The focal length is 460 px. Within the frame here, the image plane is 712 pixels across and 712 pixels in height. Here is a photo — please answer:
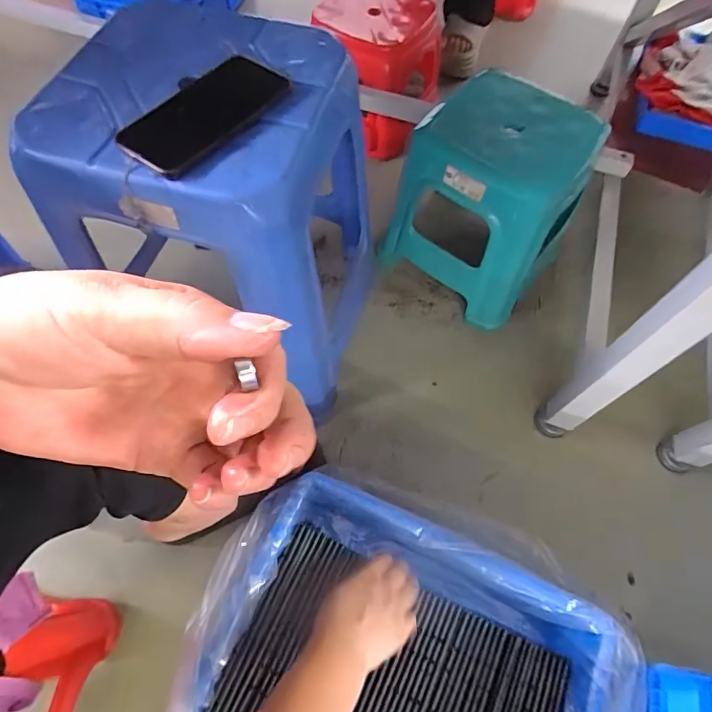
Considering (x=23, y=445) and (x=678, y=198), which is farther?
(x=678, y=198)

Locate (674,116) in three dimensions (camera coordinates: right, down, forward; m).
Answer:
(0.565, -0.424, 0.816)

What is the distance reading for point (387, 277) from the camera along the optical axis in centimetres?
85.6

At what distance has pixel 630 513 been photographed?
69.4 cm

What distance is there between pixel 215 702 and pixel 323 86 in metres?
0.660

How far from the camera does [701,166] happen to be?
2.682ft

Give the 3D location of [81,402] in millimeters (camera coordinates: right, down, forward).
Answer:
(-103, 17, 173)

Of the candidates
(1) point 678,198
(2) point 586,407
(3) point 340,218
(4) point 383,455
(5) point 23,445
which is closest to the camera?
(5) point 23,445

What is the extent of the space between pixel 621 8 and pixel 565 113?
1.236m

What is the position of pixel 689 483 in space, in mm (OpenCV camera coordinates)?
(515, 197, 709)

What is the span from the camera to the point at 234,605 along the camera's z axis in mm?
516

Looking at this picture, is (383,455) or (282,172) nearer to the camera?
(282,172)

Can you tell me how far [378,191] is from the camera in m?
1.129

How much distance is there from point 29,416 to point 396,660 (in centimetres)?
53.4

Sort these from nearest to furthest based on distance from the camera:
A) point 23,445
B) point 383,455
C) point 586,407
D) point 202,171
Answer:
point 23,445 < point 202,171 < point 586,407 < point 383,455

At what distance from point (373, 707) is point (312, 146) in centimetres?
62.5

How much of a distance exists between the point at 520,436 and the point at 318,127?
1.803 feet

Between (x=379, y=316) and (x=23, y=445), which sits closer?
(x=23, y=445)

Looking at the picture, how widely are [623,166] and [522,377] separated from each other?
41.0 cm

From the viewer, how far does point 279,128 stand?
0.429m

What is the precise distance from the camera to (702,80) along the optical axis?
2.668 ft

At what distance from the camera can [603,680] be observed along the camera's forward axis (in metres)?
0.508

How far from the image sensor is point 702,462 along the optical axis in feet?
2.218
